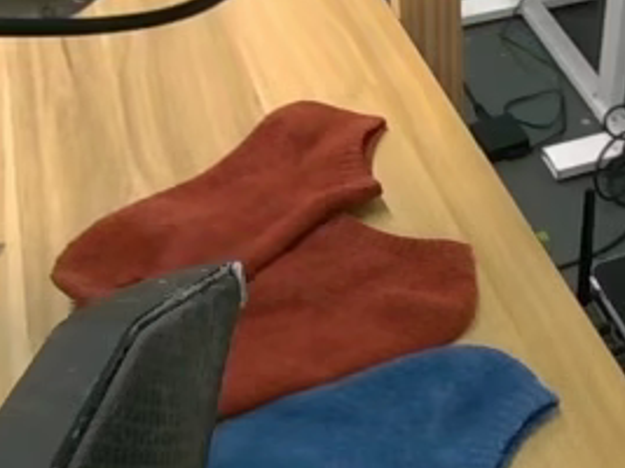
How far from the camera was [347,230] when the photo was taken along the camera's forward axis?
469 millimetres

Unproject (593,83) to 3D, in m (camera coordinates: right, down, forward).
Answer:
(0.450, -0.244, 1.418)

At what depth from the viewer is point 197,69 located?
0.597 m

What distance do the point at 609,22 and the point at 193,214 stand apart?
101.3 cm

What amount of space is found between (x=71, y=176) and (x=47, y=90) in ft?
0.285

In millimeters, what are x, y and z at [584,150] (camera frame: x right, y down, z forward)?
(403, -124, 1322)

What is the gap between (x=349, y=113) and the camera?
53.3cm

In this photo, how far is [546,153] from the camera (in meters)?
1.331

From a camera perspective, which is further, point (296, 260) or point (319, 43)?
point (319, 43)

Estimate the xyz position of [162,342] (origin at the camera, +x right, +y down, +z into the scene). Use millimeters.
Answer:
(-13, 9, 85)

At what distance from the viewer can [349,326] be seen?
16.73 inches

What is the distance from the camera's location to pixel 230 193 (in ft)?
1.629

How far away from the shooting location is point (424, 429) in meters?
0.382

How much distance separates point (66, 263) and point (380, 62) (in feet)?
0.752

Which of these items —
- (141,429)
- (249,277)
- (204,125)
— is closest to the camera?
(141,429)

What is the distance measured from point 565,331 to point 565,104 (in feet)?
3.607

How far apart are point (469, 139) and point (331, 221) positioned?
3.96 inches

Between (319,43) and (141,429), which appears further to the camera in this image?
(319,43)

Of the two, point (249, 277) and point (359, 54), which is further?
point (359, 54)

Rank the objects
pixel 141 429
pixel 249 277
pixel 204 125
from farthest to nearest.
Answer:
pixel 204 125, pixel 249 277, pixel 141 429

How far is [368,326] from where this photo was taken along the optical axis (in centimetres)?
42.4

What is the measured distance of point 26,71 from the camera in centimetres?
61.5

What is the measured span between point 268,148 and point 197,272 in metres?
0.423
